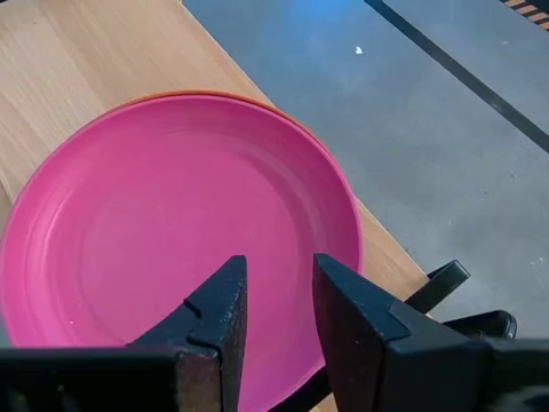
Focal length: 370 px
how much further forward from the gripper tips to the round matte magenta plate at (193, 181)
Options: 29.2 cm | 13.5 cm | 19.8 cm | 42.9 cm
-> 13.5 cm
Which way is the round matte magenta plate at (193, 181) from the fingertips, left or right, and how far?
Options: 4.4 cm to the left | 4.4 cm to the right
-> 4.4 cm to the left
